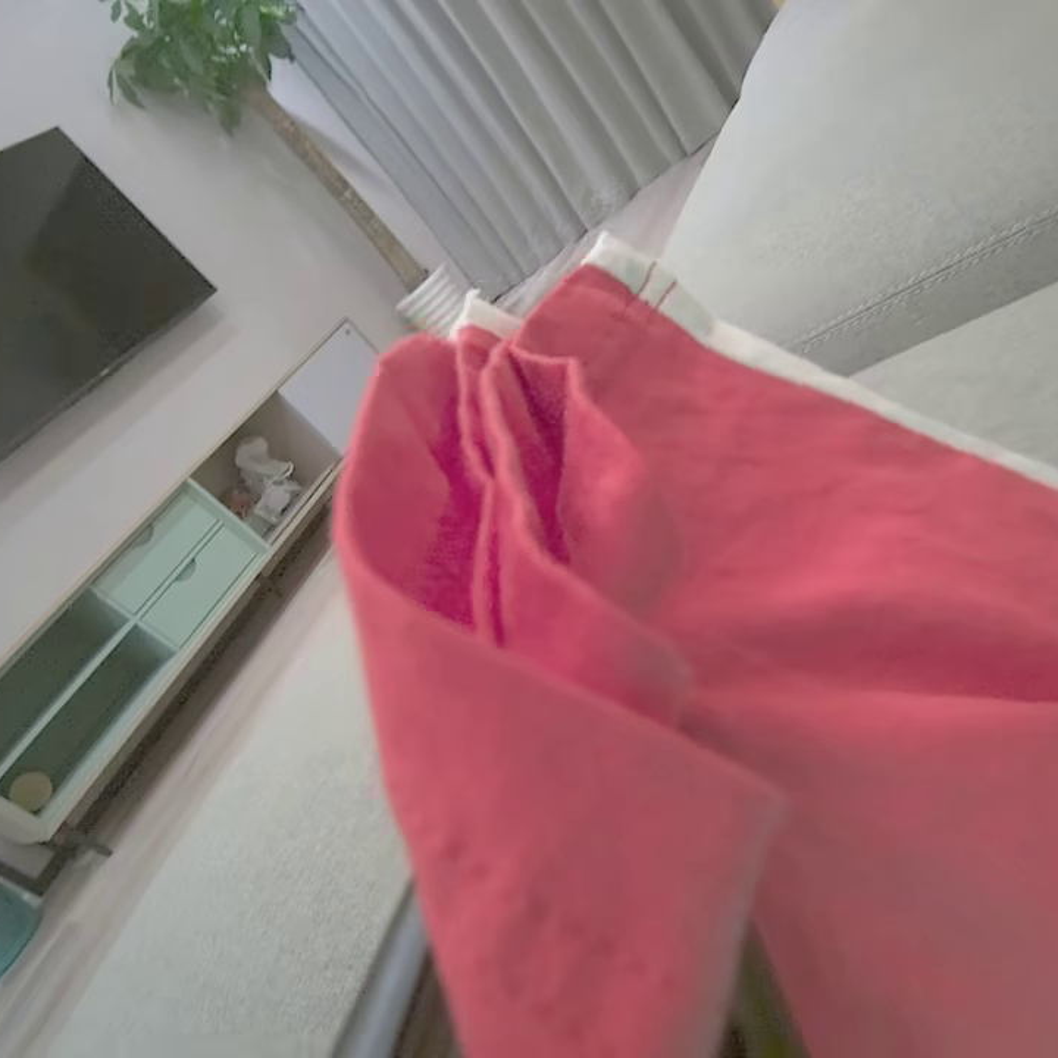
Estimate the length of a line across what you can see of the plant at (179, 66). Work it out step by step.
Real size: about 59.8 cm
Endpoints: (112, 66), (271, 66)
Size in pixels = 271 - 112 = 159 px
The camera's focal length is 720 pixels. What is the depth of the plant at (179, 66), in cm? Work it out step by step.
Depth = focal length * real size / size in pixels = 720 * 59.8 / 159 = 270.8 cm
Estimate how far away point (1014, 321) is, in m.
0.279
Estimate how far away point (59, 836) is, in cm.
184.4
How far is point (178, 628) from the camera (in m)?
2.086
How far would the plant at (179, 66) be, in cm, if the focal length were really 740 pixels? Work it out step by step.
Depth = focal length * real size / size in pixels = 740 * 59.8 / 159 = 278.3 cm
